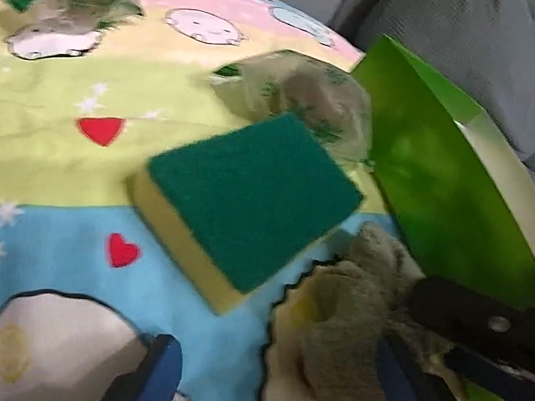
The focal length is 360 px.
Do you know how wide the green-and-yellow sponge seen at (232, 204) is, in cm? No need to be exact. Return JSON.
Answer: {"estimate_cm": 6}
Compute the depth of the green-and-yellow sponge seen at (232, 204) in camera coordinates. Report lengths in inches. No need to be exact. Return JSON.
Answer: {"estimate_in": 5}
